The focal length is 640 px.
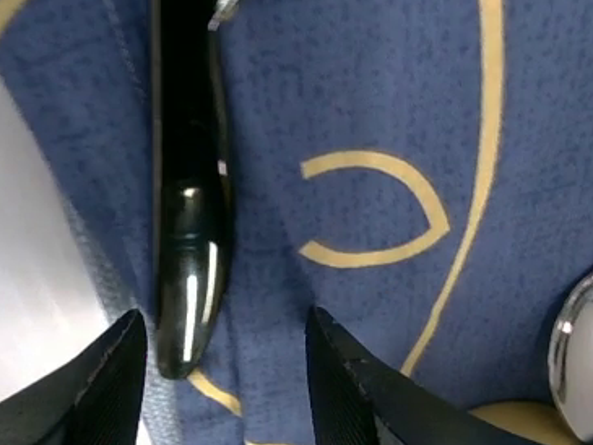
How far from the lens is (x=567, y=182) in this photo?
14.9 cm

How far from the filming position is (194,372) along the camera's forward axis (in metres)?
0.165

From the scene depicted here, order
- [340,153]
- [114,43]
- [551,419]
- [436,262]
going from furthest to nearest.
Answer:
[551,419] → [436,262] → [340,153] → [114,43]

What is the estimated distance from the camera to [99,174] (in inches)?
4.82

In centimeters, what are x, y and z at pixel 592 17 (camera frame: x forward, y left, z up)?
(12.3, -5.4, 3.8)

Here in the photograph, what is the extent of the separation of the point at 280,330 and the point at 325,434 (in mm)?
41

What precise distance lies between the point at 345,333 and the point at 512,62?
6.1 cm

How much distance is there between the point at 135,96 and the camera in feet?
0.374

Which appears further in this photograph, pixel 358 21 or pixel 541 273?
pixel 541 273

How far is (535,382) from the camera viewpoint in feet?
0.646

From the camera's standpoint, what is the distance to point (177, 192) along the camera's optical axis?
125 mm

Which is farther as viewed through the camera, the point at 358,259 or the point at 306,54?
the point at 358,259

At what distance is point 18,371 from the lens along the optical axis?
0.526ft

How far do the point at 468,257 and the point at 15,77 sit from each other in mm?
108

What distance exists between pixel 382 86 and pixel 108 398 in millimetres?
75

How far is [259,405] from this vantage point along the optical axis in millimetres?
174

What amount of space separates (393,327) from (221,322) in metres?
0.044

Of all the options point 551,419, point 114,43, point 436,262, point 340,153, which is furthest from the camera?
point 551,419

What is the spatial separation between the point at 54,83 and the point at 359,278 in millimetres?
80

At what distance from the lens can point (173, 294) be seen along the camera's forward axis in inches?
5.56

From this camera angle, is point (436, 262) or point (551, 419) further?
point (551, 419)

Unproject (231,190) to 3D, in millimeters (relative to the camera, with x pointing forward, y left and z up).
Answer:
(130, 13, 6)

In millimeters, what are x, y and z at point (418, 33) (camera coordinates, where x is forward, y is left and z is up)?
(119, -22, 34)
